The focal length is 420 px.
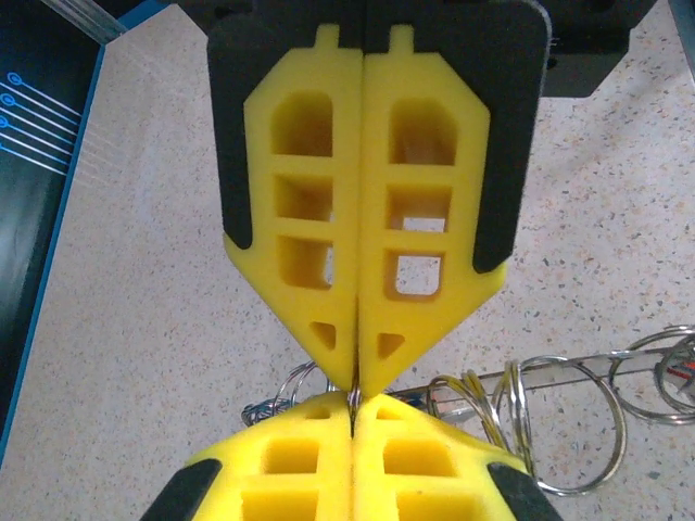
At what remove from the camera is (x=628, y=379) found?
22.8 centimetres

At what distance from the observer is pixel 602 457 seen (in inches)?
8.81

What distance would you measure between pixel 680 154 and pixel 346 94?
0.887 ft

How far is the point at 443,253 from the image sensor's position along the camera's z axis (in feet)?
0.232

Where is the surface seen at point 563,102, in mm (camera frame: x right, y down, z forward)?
(150, -109, 291)

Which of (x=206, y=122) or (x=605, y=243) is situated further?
(x=206, y=122)

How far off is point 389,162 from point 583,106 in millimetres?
278

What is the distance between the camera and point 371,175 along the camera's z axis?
0.068m

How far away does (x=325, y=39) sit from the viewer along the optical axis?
64 mm

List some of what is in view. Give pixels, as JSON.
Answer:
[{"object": "keyring", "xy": [355, 398]}]

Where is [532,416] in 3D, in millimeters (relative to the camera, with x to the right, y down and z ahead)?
(108, 91, 245)

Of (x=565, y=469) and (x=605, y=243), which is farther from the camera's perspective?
(x=605, y=243)

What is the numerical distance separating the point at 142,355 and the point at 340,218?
0.423m

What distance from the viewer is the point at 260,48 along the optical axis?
6.6cm

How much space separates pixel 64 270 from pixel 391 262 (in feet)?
1.981

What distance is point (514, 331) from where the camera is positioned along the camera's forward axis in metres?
0.264

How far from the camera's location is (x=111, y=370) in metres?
0.442

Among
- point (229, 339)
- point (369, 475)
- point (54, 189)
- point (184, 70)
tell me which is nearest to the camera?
point (369, 475)
